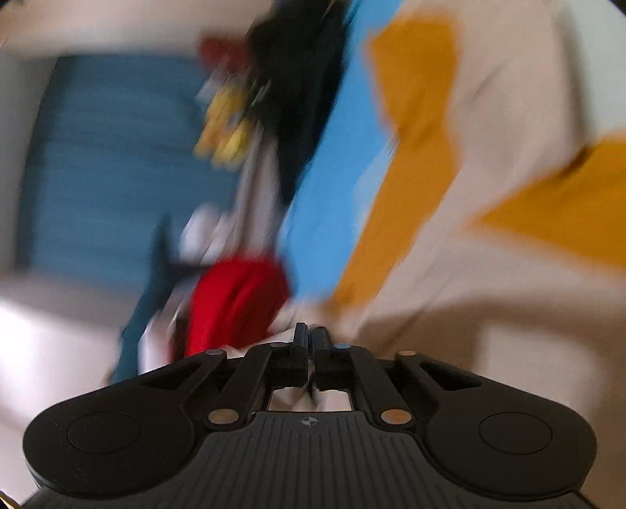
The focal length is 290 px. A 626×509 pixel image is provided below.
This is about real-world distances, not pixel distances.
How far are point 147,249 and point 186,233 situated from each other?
705mm

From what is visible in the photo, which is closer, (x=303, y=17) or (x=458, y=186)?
(x=458, y=186)

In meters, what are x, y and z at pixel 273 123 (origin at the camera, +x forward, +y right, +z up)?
(0.794, -0.117, 0.413)

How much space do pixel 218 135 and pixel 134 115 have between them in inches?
34.74

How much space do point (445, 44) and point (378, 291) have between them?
0.957 ft

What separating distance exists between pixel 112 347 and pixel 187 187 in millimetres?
1077

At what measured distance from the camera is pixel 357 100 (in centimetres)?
51.0

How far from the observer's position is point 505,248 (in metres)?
0.18

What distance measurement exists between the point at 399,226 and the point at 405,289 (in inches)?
2.97

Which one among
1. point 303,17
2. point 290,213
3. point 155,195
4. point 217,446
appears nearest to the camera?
point 217,446

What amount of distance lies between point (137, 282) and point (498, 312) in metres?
2.00

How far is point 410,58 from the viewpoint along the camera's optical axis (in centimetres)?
23.0

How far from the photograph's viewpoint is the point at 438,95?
0.22 m

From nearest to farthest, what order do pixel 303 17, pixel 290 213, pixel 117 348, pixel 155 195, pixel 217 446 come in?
1. pixel 217 446
2. pixel 303 17
3. pixel 290 213
4. pixel 117 348
5. pixel 155 195

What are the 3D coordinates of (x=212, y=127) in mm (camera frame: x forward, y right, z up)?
(1211, -473, 630)

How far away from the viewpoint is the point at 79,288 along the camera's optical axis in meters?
1.49

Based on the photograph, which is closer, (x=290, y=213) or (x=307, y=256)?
(x=307, y=256)

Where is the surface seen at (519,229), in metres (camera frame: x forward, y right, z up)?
(0.169, 0.147, 0.023)

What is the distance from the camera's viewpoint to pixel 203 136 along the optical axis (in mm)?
1244

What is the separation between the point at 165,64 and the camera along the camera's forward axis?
1448mm

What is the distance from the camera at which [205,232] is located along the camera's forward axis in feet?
3.95

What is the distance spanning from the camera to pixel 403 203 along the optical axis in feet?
1.06

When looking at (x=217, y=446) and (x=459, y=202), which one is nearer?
(x=217, y=446)
